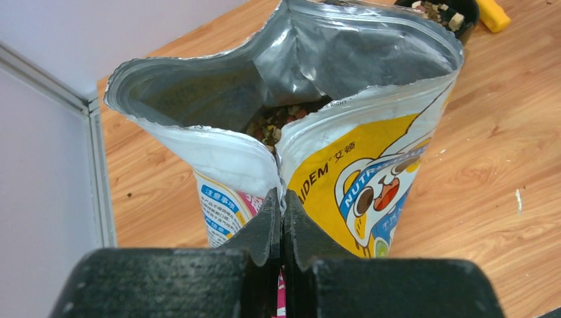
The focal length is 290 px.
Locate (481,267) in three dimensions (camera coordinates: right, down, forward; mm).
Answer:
(236, 127, 340)

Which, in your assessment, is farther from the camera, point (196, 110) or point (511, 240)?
point (511, 240)

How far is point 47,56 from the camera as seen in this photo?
0.564 m

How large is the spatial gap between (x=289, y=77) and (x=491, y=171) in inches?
12.61

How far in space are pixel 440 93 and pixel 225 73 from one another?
13.6 cm

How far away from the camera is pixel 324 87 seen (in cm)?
23.5

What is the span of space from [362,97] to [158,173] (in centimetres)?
45.3

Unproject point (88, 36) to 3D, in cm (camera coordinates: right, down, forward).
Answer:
(-39.3, -25.0, 56.2)

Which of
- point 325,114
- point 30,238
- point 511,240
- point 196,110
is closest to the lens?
point 325,114

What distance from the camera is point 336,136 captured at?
15.7 centimetres

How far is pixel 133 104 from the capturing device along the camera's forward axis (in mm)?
161

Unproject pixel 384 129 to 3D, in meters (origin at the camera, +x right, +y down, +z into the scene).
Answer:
(0.058, -0.019, 0.168)

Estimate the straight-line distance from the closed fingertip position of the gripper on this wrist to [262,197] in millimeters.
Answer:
14

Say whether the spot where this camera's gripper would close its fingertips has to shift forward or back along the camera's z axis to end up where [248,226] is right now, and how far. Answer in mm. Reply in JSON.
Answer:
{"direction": "back", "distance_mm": 53}

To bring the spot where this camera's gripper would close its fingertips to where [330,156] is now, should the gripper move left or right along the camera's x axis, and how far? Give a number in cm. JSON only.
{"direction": "right", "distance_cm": 2.7}

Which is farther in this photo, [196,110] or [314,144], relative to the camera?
[196,110]

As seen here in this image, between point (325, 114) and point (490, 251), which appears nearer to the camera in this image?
point (325, 114)

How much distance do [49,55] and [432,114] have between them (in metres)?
0.708

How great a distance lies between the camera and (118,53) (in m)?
0.615

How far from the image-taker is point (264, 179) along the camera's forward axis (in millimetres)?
147

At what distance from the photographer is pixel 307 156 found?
15.2 cm

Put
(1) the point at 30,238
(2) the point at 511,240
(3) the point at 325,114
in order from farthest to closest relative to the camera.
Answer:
(1) the point at 30,238, (2) the point at 511,240, (3) the point at 325,114

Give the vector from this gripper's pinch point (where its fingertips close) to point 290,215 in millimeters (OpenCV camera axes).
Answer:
(3, 3, -40)

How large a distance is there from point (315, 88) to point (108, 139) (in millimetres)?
503

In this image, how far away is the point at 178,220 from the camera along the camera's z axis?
46.2cm

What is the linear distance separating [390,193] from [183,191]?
0.357m

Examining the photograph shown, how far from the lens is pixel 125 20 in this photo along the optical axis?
565 millimetres
